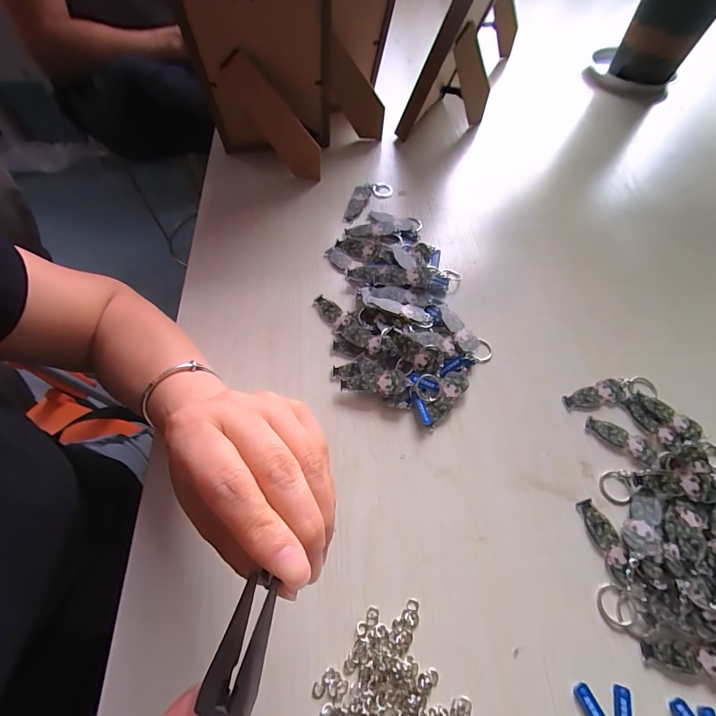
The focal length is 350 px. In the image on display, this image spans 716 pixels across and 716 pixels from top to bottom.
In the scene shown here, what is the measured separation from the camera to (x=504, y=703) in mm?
222

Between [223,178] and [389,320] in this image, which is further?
[223,178]

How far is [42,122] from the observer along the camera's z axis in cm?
150.0

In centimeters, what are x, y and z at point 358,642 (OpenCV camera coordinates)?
(0.0, 18.9, 23.3)

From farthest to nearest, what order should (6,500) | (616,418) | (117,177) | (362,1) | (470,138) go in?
(117,177), (470,138), (362,1), (616,418), (6,500)

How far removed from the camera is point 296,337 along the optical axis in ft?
1.17

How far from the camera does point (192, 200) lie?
1.21m

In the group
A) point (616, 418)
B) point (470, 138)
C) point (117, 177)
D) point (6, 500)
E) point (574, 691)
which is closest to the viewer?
point (6, 500)

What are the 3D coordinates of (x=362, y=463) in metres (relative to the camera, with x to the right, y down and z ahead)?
(0.004, 0.088, 0.291)

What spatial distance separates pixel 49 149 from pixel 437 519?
2214 mm

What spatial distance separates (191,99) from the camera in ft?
2.02

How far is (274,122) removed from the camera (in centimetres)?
41.7

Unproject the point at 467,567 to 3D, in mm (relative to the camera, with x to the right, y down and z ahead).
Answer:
(80, 154, 257)

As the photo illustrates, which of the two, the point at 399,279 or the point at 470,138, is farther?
the point at 470,138

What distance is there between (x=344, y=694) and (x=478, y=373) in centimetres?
25.9

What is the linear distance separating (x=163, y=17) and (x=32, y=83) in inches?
47.87

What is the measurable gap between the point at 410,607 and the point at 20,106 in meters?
2.22

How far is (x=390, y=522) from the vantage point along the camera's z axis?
27.0 cm

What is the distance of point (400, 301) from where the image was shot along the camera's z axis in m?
0.36

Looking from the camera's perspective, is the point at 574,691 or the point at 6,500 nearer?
the point at 6,500

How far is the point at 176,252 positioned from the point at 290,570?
4.889 feet

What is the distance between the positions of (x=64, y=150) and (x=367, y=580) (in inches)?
86.00

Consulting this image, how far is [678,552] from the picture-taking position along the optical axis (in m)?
0.25
